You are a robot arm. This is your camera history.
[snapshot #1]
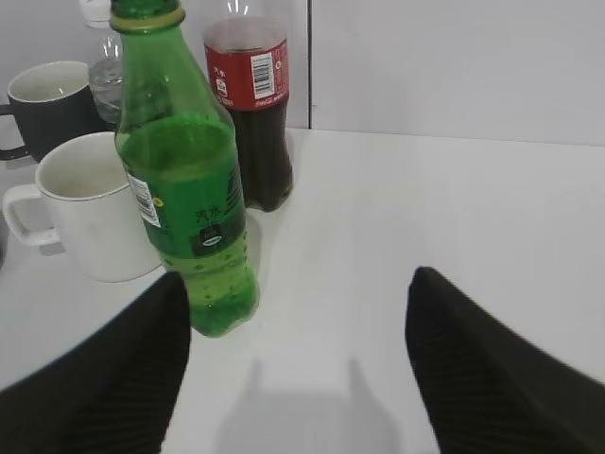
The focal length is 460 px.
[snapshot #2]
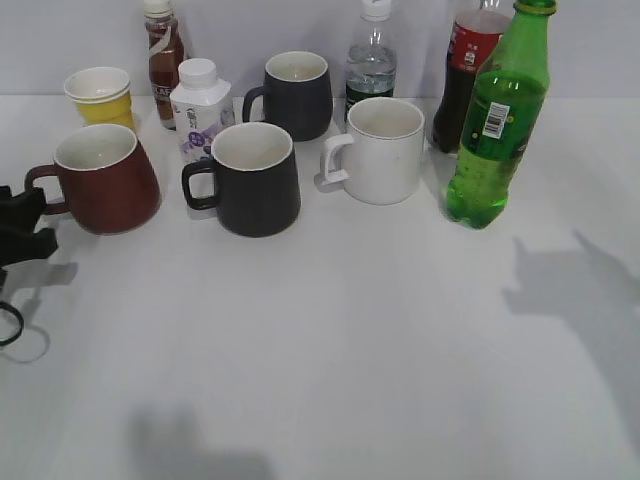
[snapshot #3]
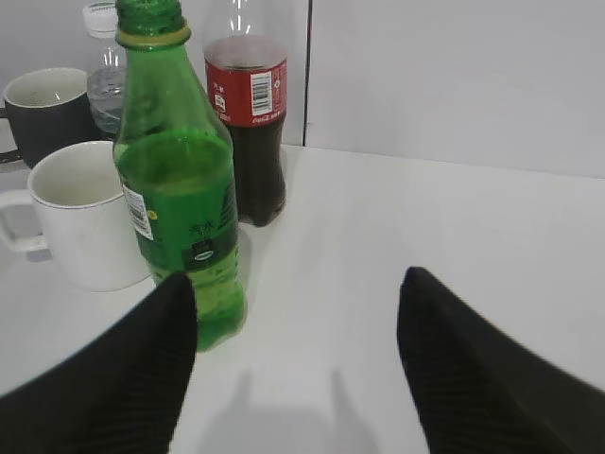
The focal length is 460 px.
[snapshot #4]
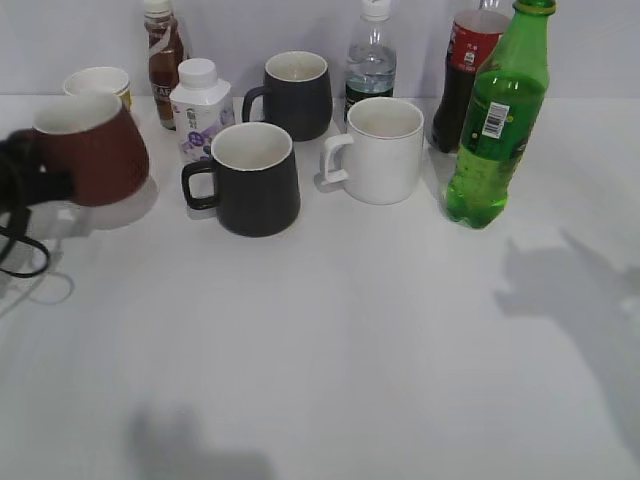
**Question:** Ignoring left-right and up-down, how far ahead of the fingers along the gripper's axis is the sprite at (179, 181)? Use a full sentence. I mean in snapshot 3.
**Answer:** The forward distance from the fingertips along the gripper's axis to the sprite at (179, 181) is 101mm.

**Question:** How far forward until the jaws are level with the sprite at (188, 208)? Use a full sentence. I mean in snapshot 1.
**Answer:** For the fingertips to be even with the sprite at (188, 208), the arm must advance 105mm.

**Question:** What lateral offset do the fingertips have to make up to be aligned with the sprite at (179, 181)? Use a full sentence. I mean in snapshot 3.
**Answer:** The left/right gap between the gripper fingers and the sprite at (179, 181) measures 53mm left.

